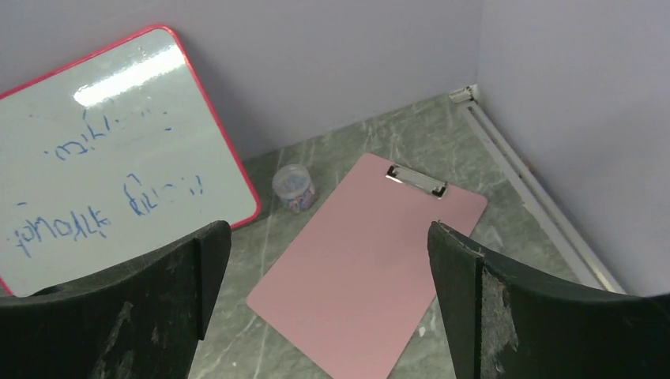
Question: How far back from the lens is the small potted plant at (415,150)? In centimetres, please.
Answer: I can't tell, because I don't see any small potted plant.

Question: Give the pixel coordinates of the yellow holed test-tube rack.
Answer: I can't spot any yellow holed test-tube rack.

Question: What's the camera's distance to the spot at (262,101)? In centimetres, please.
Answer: roughly 57.6 cm

